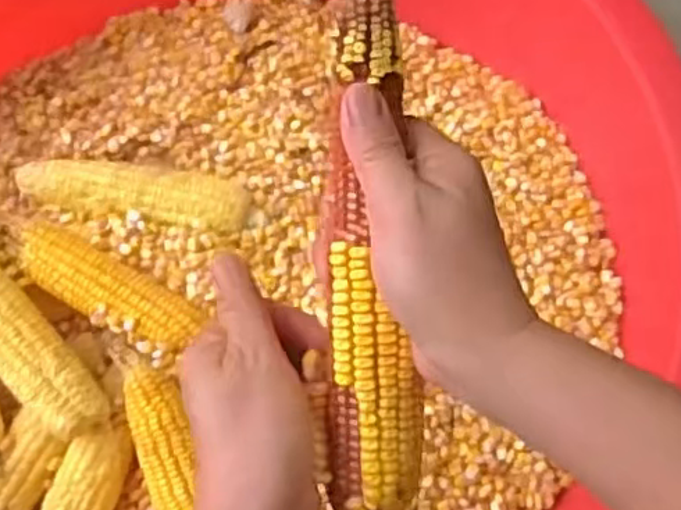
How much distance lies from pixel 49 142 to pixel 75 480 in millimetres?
295

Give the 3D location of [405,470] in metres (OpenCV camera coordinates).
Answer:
(0.028, 0.093, 0.358)

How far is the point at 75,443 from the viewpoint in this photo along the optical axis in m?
0.643

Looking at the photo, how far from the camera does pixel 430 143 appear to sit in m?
0.344

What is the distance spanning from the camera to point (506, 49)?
762 mm

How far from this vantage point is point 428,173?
1.081 feet

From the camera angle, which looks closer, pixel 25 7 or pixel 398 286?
pixel 398 286

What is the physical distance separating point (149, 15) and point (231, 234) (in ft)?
0.842

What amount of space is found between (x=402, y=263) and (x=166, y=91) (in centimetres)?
51.0

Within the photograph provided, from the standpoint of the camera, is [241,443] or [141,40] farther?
[141,40]

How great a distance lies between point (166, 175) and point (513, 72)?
12.85 inches

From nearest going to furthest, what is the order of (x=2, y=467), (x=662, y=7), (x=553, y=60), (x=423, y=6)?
(x=2, y=467) → (x=553, y=60) → (x=423, y=6) → (x=662, y=7)

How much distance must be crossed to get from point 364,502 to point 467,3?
0.534 m

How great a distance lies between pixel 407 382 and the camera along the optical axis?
1.151ft

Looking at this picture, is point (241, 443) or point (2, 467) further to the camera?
point (2, 467)

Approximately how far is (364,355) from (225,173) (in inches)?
16.51

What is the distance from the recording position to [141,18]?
0.806 m

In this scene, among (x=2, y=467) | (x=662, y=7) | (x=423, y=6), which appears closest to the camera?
(x=2, y=467)

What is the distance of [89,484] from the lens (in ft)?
2.071

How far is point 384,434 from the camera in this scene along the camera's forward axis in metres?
0.352

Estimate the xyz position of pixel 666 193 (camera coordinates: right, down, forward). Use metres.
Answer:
(0.245, -0.046, 0.627)

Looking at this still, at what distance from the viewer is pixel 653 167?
2.084 feet

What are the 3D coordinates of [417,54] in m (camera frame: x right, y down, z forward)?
(0.074, -0.190, 0.801)
